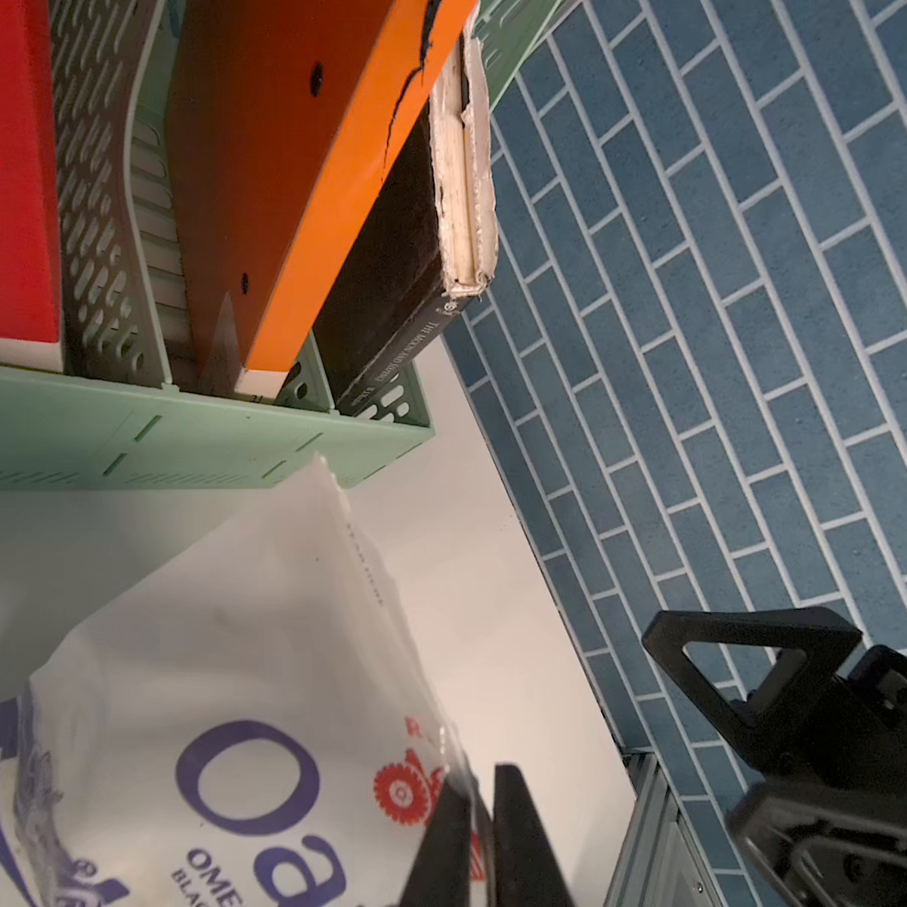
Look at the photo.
Keeping the gripper fixed, which way in the image must the worn dark-spined book be moved to line up with it: left or right?
[A] left
[B] right
B
On screen, is the orange folder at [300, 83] positioned down or up compared with the worn dark-spined book?
[A] up
[B] down
A
How should the gripper move laterally to back off from the orange folder: to the right or to the left?
[A] left
[B] right
B
